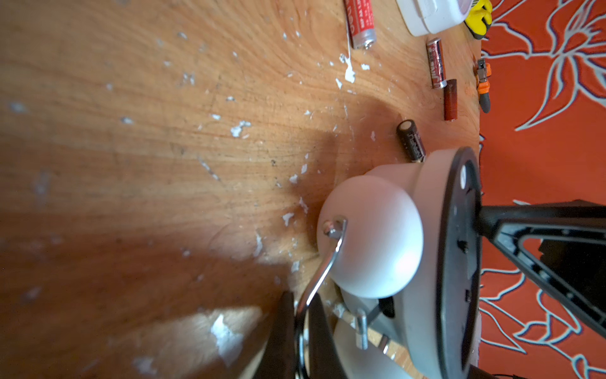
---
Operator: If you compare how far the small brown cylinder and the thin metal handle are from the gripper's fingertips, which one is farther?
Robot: the small brown cylinder
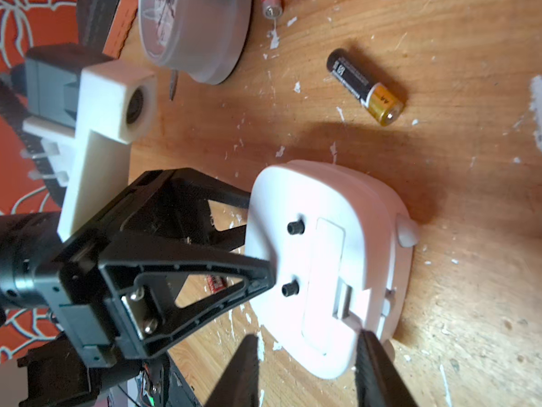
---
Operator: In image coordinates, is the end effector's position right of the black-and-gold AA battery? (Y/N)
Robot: N
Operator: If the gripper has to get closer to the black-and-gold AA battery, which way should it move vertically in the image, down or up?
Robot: up
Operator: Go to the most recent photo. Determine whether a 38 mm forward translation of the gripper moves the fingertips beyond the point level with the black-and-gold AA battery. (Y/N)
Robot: N
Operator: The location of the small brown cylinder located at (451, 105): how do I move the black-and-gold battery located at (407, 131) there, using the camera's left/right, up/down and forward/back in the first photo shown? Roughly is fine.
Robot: 107 mm right, 56 mm up, 105 mm forward
